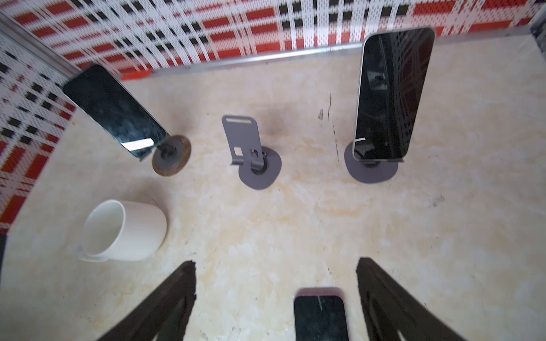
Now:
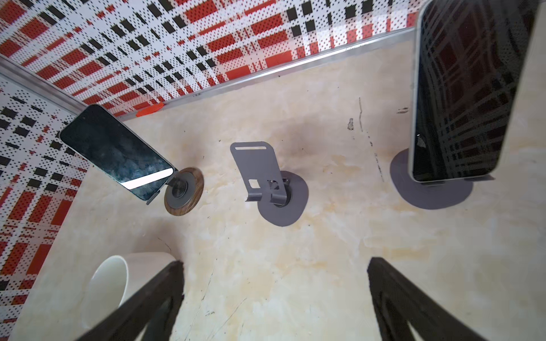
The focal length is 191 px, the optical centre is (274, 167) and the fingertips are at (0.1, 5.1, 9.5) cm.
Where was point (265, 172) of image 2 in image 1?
[248, 143]
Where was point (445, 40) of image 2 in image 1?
[382, 61]
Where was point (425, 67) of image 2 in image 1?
[369, 78]
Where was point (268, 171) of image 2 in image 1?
[251, 142]
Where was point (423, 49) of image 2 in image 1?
[367, 65]
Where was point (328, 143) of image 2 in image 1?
[301, 127]
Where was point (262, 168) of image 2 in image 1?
[246, 140]
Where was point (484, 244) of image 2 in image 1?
[397, 208]
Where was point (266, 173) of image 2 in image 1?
[249, 144]
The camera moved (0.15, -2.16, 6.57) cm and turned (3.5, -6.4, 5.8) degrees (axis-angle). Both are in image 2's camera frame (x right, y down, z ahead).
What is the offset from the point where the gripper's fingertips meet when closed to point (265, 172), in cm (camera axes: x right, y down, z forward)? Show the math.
Same point in image 1: (248, 143)
Lens distortion: small, but non-square pixels can throw off triangulation
Estimated depth ≈ 23.6 cm
Right of the camera = (x − centre x) × depth ÷ focal length = (265 − 274) × 23.6 ÷ 191 = -1.1 cm
Down from the camera = (y − centre y) × depth ÷ focal length = (172 − 167) × 23.6 ÷ 191 = 0.6 cm
From the fingertips = (right, down, depth) − fingertips = (-1.1, 0.6, 23.6) − (0.1, 5.1, 9.5) = (-1.2, -4.5, 14.1) cm
Would closing now pinch that exact spot? no
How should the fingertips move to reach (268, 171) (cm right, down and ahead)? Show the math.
Same point in image 1: (251, 142)
Lens distortion: small, but non-square pixels can throw off triangulation
Estimated depth ≈ 23.5 cm
Right of the camera = (x − centre x) × depth ÷ focal length = (268 − 274) × 23.5 ÷ 191 = -0.7 cm
Down from the camera = (y − centre y) × depth ÷ focal length = (171 − 167) × 23.5 ÷ 191 = 0.5 cm
From the fingertips = (right, down, depth) − fingertips = (-0.7, 0.5, 23.5) − (0.1, 5.1, 9.5) = (-0.8, -4.6, 14.0) cm
Would closing now pinch that exact spot? no
